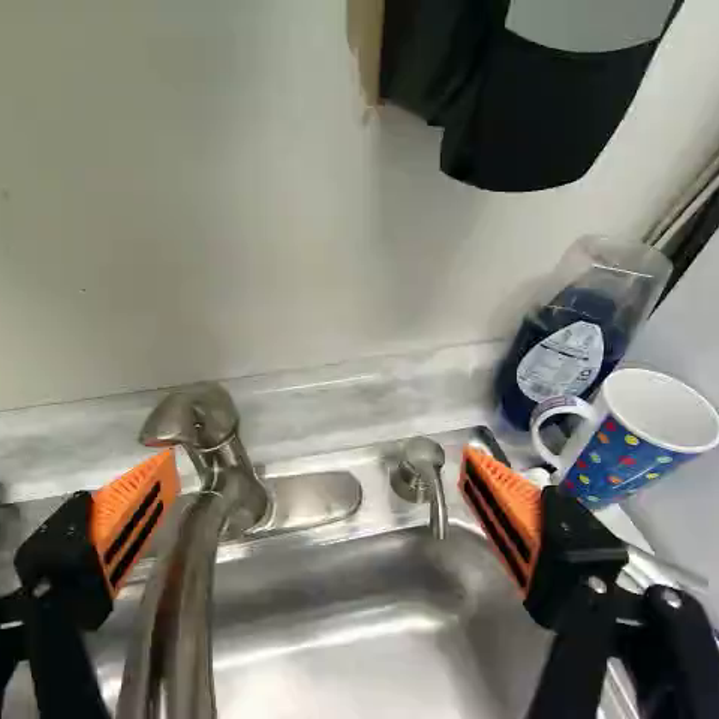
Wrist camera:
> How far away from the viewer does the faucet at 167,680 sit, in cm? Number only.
13.8
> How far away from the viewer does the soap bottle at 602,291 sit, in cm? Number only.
28.8
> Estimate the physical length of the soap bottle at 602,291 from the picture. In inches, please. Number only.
8.4
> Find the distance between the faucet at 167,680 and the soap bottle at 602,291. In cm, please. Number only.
37.9
